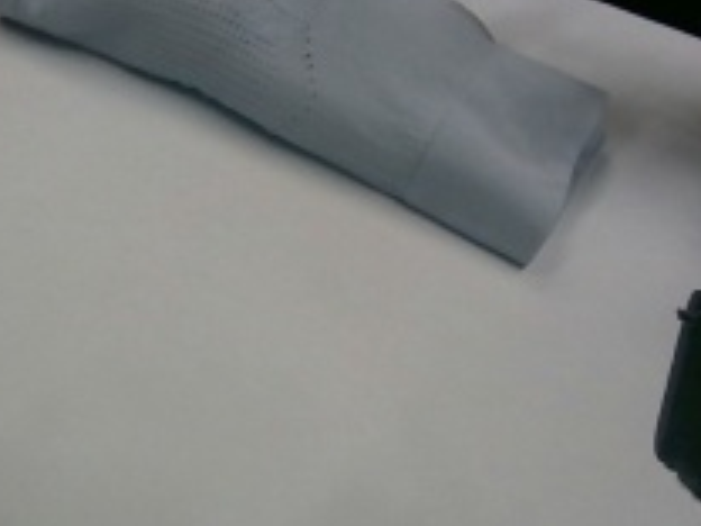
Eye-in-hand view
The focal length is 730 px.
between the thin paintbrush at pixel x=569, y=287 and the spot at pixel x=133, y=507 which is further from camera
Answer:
I can't find the thin paintbrush in this picture.
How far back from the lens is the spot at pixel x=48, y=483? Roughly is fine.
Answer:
The distance from the camera to the spot at pixel x=48, y=483 comes out to 0.17 meters.
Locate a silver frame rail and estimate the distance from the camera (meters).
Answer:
I can't see the silver frame rail here.
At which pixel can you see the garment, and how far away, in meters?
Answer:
x=328, y=69, 0.30 meters
